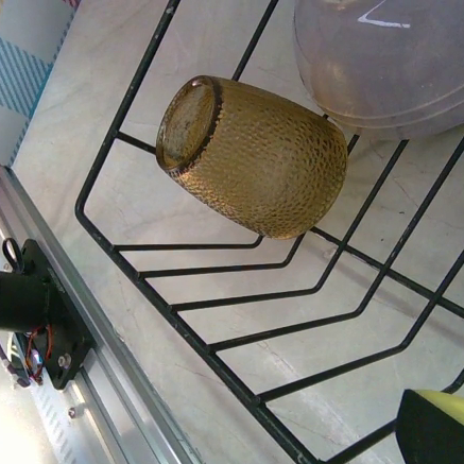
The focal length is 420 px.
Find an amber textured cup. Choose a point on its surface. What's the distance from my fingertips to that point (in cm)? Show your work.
Where the fingertips would meet: pixel (191, 413), depth ≈ 9.3 cm
Amber textured cup: pixel (255, 154), depth ≈ 18.7 cm
Forward = object depth - fingertip depth = 18.7 - 9.3 = 9.4 cm
Right of the fingertips ≈ 3.0 cm
Down from the fingertips ≈ -8.1 cm
Straight-line distance = √(forward² + right² + down²) = √(9.4² + 3.0² + (-8.1)²) = 12.8 cm
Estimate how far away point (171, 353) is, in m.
0.321
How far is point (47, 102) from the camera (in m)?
0.579
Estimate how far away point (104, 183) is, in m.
0.433
